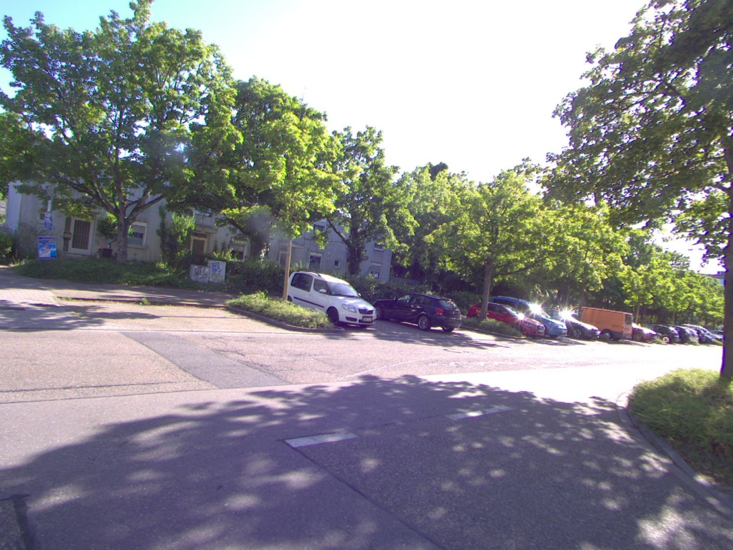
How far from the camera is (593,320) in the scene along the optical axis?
1219 inches

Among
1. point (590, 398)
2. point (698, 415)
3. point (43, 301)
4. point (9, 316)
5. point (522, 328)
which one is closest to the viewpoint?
point (698, 415)

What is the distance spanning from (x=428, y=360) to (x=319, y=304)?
20.3ft

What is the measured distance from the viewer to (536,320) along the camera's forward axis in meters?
24.3

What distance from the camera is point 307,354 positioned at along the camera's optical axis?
911 centimetres

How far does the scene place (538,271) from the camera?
146 feet

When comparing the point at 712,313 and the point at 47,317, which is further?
the point at 712,313

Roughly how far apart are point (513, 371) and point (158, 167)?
17675 mm

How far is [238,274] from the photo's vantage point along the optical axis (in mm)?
23165

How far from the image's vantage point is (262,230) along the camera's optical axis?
939 inches

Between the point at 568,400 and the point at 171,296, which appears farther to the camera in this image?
the point at 171,296

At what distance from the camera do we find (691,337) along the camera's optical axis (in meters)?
45.3

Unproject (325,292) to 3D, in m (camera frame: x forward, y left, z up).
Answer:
(15.36, 1.37, -0.57)

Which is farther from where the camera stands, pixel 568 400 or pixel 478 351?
pixel 478 351

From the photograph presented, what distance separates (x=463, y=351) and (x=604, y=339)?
20.1 m

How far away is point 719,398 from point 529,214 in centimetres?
1406

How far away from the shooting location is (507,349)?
15861 mm

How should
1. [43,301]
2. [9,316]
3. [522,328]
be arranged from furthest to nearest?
[522,328] > [43,301] > [9,316]

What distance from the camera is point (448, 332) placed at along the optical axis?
62.1 ft

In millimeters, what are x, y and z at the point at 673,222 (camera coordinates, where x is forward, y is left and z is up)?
(11441, -7806, 1276)

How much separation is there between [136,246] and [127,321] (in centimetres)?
2004

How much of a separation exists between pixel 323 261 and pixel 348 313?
23625mm

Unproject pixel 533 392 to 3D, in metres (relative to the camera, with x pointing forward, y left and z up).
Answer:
(8.06, -3.00, -2.03)
